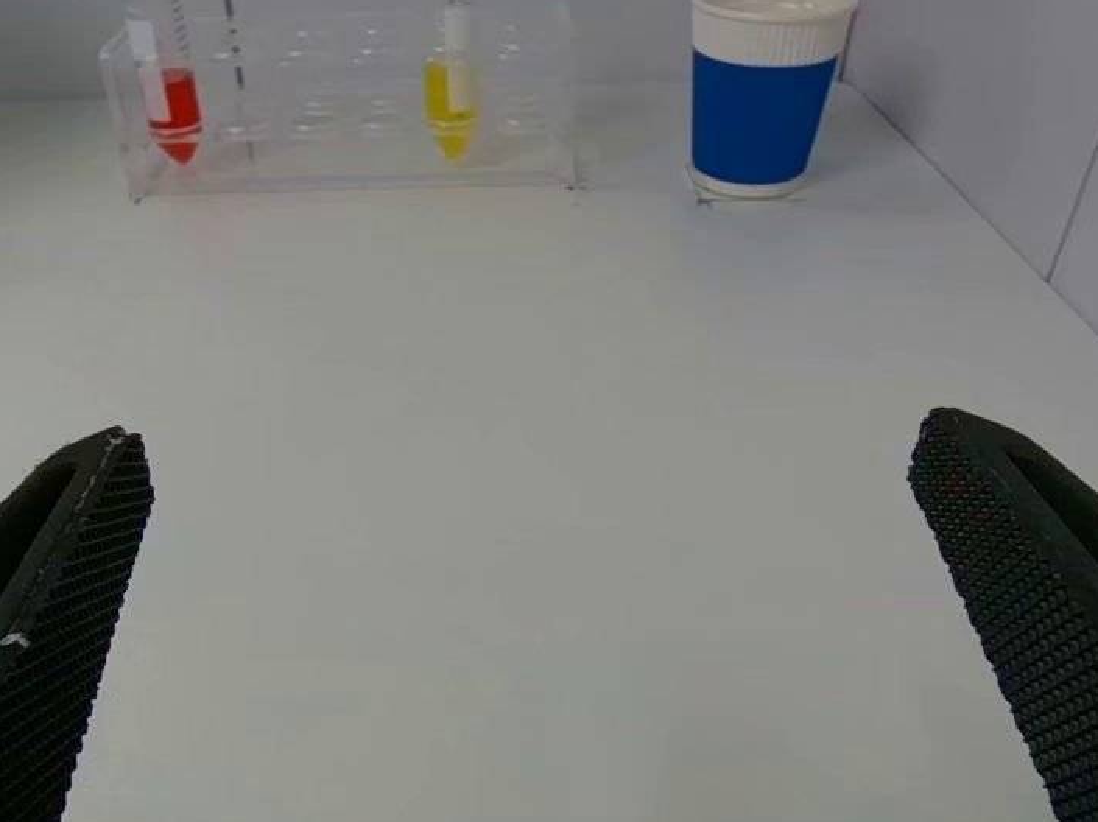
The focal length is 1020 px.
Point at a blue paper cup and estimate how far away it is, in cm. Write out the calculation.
Location: (774, 17)
Endpoints: (694, 86), (829, 87)
Apparent span = √((829 - 694)² + (87 - 86)²) = 135 px
Real span ≈ 6.3 cm
Distance from the camera = focal length × real span / apparent span = 1020 × 6.3 / 135 = 47.6 cm
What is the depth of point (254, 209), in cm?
51.9
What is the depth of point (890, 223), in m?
0.489
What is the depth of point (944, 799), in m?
0.239
